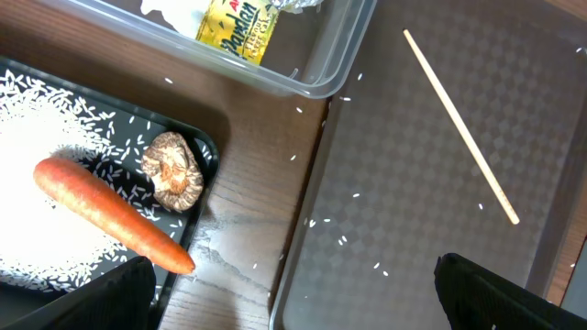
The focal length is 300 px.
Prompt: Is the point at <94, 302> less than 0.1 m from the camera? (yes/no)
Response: Yes

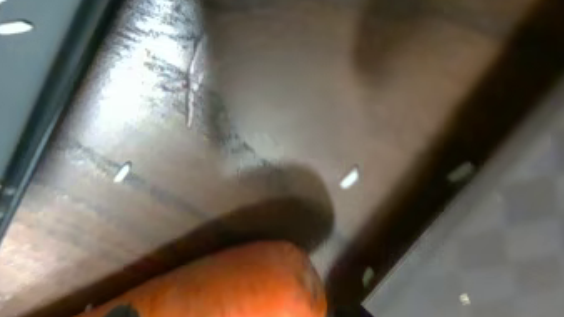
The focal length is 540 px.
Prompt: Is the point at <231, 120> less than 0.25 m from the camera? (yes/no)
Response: Yes

